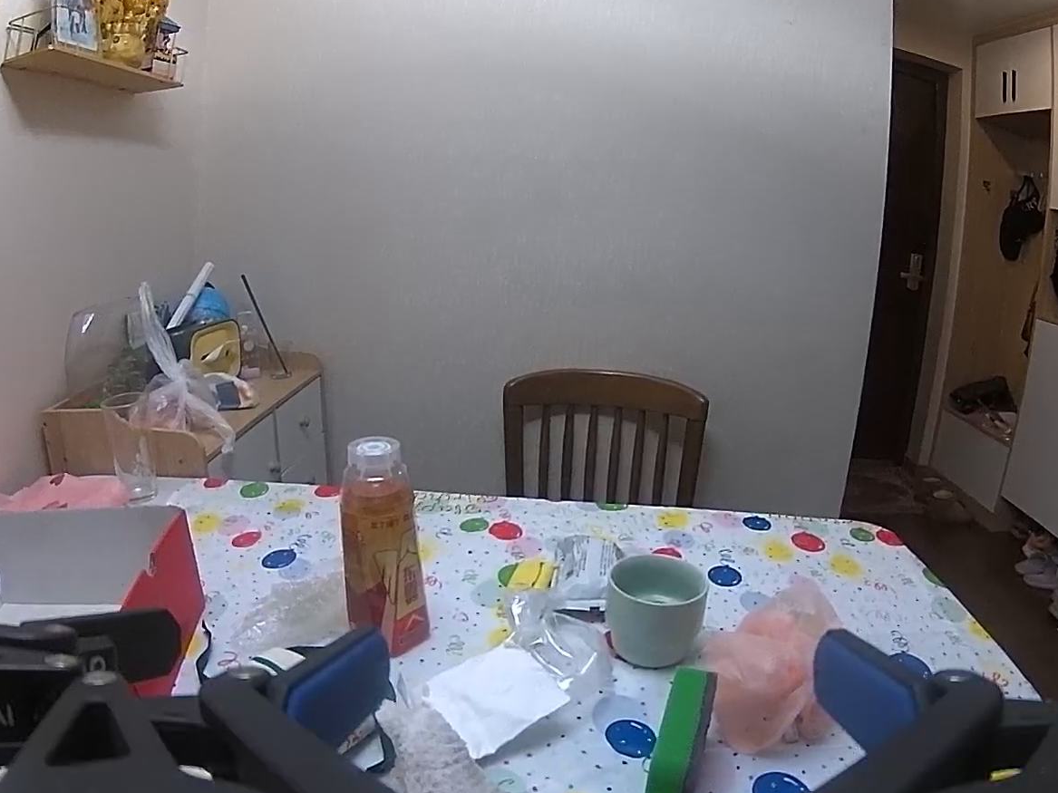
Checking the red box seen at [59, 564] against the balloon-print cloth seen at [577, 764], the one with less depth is the balloon-print cloth.
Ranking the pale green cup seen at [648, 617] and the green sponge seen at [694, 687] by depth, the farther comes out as the pale green cup.
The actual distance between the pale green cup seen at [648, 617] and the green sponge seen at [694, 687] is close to 10.7 cm.
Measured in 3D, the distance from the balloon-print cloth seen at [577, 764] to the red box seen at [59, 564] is 57.7 cm.
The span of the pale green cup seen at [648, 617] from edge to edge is 8.3 cm.
